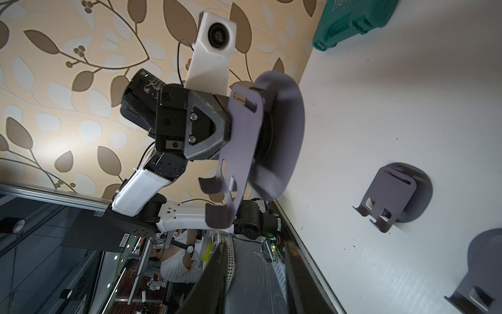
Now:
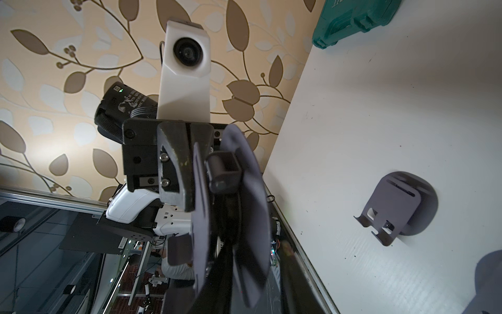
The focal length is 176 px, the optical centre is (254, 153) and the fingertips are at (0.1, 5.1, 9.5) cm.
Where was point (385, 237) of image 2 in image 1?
[383, 224]
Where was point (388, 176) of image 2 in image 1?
[386, 167]
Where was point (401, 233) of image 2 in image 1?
[397, 220]
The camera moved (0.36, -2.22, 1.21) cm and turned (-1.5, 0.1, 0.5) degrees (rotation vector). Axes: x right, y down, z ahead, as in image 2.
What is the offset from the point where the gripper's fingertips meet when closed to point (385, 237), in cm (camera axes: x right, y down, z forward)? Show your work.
Match in image 1: (383, 224)
Lens distortion: small
With the camera's turn undone = (383, 224) rotated by (1.5, -0.1, -0.5) degrees = (382, 218)
Disparity in y = 218 - 237 = -19 px
Pixels from centre = 218 - 153 = 65 px
Depth = (focal length * move down - pixels from centre * move ahead) / disparity = (176 * (-2.22) - 65 * 1.21) / (-19) = (-390.72 - 78.65) / (-19) = -469.37 / (-19) = 24.7 cm
Right of the camera: about 18.3 cm
Down from the camera: about 10.9 cm
From the fingertips = (right, down, depth) - fingertips = (18.3, 10.9, 24.7) - (0.1, 5.1, 9.5) = (18.2, 5.8, 15.2) cm
Between the fingers? no
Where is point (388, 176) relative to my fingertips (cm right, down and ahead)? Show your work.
Match in image 1: (386, 167)
Lens distortion: small
With the camera's turn undone = (386, 167) rotated by (1.5, -0.1, -0.5) degrees = (385, 161)
Disparity in y = 161 - 176 = -15 px
Pixels from centre = 161 - 153 = 8 px
Depth = (focal length * move down - pixels from centre * move ahead) / disparity = (176 * (-2.22) - 8 * 1.21) / (-15) = (-390.72 - 9.68) / (-15) = -400.4 / (-15) = 26.7 cm
Right of the camera: about 20.3 cm
Down from the camera: about 3.2 cm
From the fingertips = (right, down, depth) - fingertips = (20.3, 3.2, 26.7) - (0.1, 5.1, 9.5) = (20.2, -1.9, 17.2) cm
Between the fingers? no
